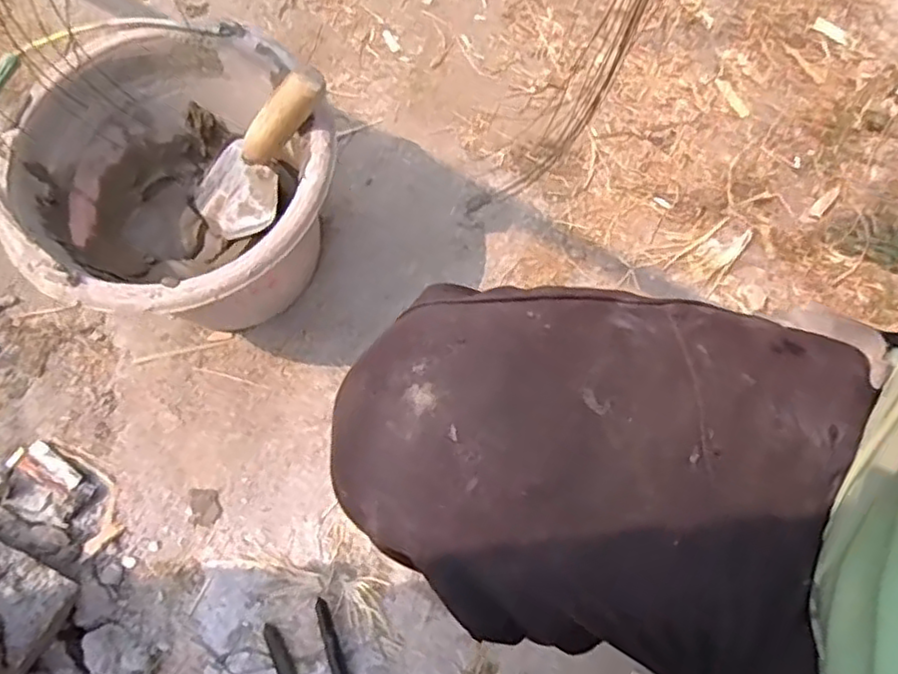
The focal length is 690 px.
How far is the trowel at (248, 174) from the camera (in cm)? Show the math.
Edge pixels: (325, 84), (209, 231)
Actual size ≈ 17.7 cm
Apparent size = √((325 − 209)² + (231 − 84)²) = 187 px
Depth = focal length × actual size ÷ apparent size = 690 × 17.7 ÷ 187 = 65.3 cm
